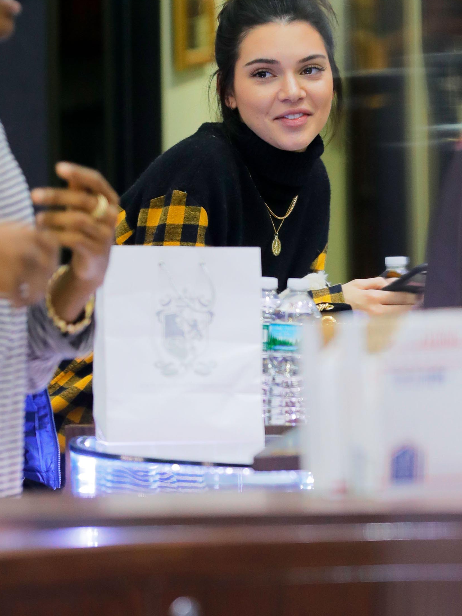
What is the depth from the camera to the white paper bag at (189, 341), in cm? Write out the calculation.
Edges: (178, 245), (178, 459)
Actual size across the line of sight ≈ 25.2 cm
Apparent size = 459 - 245 = 214 px
Focal length ≈ 4080 px
Depth = focal length × actual size / apparent size = 4080 × 25.2 / 214 = 480.4 cm
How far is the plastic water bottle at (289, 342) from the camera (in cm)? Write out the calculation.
Edges: (303, 278), (275, 426)
Actual size across the line of sight ≈ 18.7 cm
Apparent size = √((303 - 275)² + (426 - 278)²) = 151 px
Depth = focal length × actual size / apparent size = 4080 × 18.7 / 151 = 505.3 cm
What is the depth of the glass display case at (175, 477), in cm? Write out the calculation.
Edges: (69, 472), (310, 473)
Actual size across the line of sight ≈ 28.2 cm
Apparent size = √((310 - 69)² + (473 - 472)²) = 241 px
Depth = focal length × actual size / apparent size = 4080 × 28.2 / 241 = 477.4 cm
